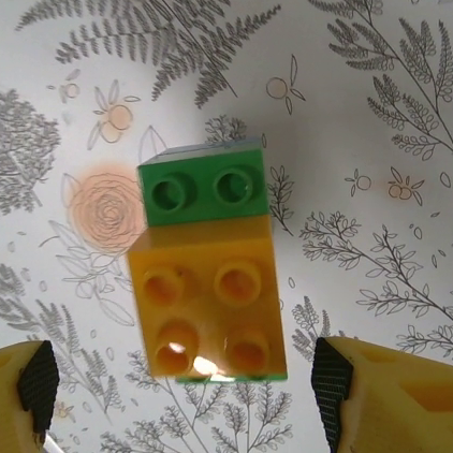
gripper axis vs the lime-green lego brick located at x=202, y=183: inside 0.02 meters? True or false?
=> False.
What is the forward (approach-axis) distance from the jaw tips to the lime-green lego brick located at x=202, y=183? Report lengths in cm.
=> 2.5
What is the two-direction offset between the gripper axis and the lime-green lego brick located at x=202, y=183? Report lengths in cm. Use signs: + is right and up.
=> [0.4, 3.2]
